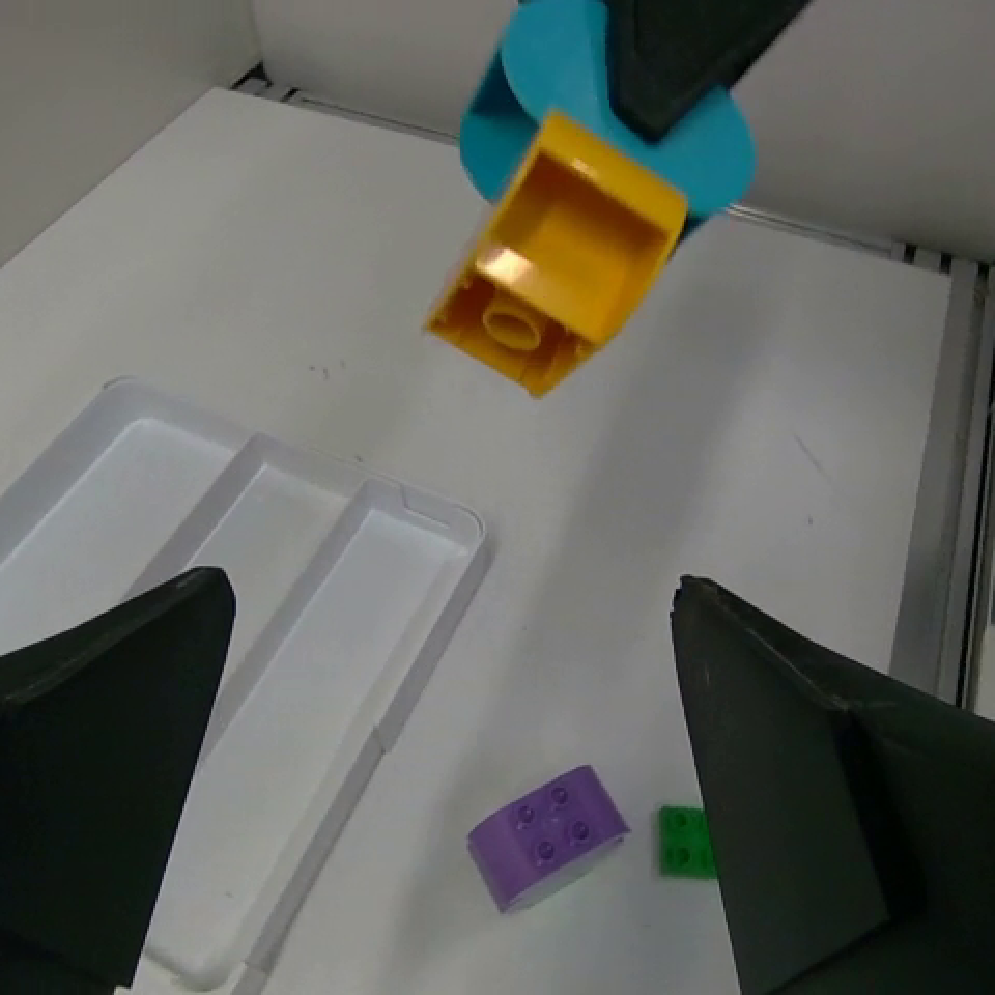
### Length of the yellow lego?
5.1 centimetres.

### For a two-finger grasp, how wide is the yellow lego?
3.2 centimetres.

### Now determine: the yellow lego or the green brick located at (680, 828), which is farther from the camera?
The green brick.

